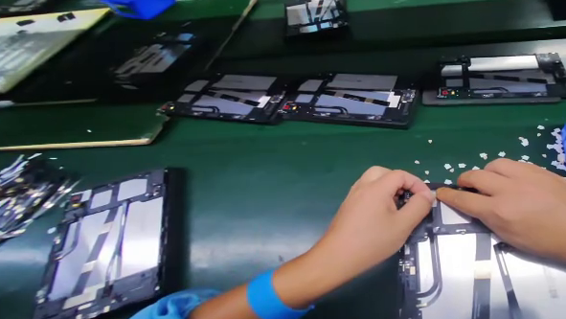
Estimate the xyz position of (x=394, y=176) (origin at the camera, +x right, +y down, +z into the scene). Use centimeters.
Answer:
(10.6, 2.4, 29.2)

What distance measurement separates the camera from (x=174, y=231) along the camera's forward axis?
561mm

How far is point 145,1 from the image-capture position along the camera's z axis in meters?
1.024

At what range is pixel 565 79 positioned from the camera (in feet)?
1.275

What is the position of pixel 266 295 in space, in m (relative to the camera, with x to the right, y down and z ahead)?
(-0.006, 0.137, 0.277)

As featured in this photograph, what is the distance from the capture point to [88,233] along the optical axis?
0.618 metres

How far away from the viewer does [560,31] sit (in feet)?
1.493

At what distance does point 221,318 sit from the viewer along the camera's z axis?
0.924 feet

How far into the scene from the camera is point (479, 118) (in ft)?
1.424

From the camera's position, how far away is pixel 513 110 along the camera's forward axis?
0.412 metres

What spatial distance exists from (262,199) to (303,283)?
27.5 cm

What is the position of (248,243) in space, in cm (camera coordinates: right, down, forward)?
(-3.6, 15.4, 50.9)

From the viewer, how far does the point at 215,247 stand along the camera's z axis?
53.5 centimetres
